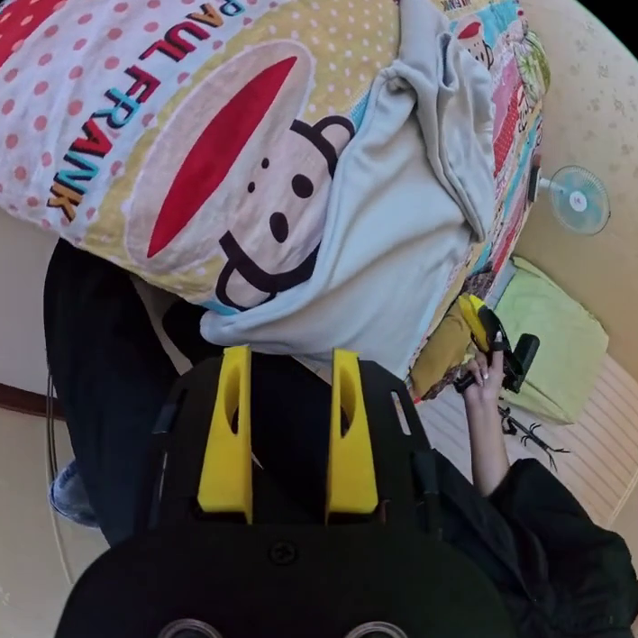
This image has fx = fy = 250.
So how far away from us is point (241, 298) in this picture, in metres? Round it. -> 0.22 m.
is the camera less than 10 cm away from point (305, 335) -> No.
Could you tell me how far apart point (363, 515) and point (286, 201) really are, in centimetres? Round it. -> 20 cm.
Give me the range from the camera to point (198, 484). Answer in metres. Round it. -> 0.06 m.
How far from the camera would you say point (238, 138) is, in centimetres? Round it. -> 14 cm.
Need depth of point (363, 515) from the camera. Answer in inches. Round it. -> 2 in.
